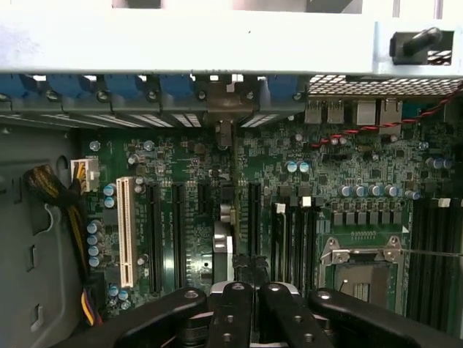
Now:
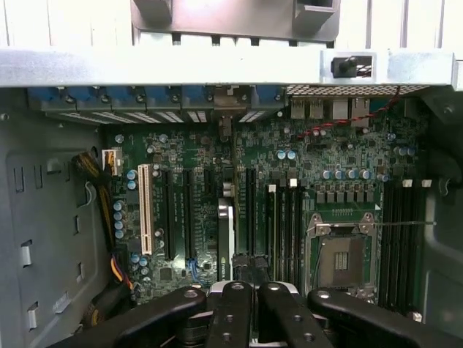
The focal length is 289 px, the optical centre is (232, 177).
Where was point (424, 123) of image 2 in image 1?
[462, 130]
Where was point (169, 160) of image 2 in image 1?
[155, 172]
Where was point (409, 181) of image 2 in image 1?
[447, 200]
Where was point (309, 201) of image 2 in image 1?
[324, 222]
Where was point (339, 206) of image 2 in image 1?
[359, 228]
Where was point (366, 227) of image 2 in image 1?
[392, 254]
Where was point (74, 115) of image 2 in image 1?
[18, 117]
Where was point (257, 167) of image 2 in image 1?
[263, 181]
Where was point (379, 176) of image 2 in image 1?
[408, 193]
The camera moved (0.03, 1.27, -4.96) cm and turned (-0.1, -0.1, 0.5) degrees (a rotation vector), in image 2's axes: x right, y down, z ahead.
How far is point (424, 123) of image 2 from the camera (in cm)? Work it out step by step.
In image 1: (462, 130)
Lens distortion: small
Without the rotation = (462, 130) rotated by (0.1, 0.1, -0.5) degrees = (462, 127)
Parallax in x = 462 - 424 = 38 px
Pixels from centre = 462 - 232 = 230 px
Depth = (focal length × move right - pixels from centre × move ahead) / parallax = (289 × 0.03 - 230 × (-4.96)) / 38 = (8.67 - (-1140.8)) / 38 = 1149.47 / 38 = 30.2 cm
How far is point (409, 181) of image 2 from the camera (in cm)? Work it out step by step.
In image 1: (447, 200)
Lens distortion: small
Without the rotation = (447, 200) rotated by (0.1, 0.1, -0.5) degrees = (448, 198)
Parallax in x = 448 - 409 = 39 px
Pixels from centre = 448 - 232 = 216 px
Depth = (focal length × move right - pixels from centre × move ahead) / parallax = (289 × 0.03 - 216 × (-4.96)) / 39 = (8.67 - (-1071.36)) / 39 = 1080.03 / 39 = 27.7 cm
